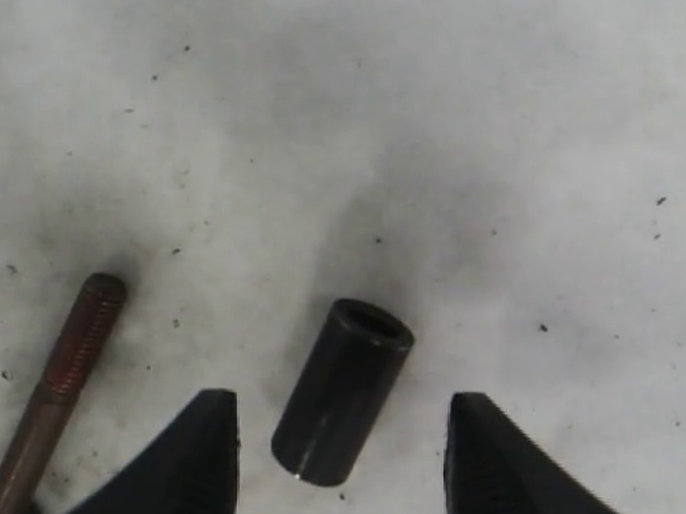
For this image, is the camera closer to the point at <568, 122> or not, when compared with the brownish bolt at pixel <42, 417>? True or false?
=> true
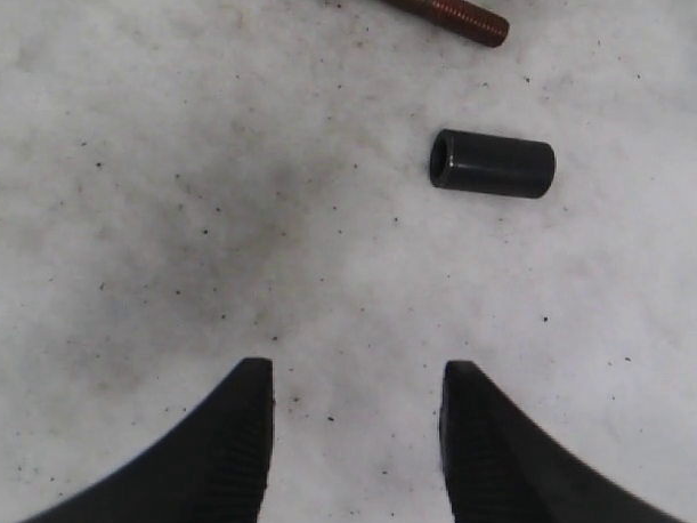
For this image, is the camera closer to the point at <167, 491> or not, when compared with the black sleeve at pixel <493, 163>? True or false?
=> true
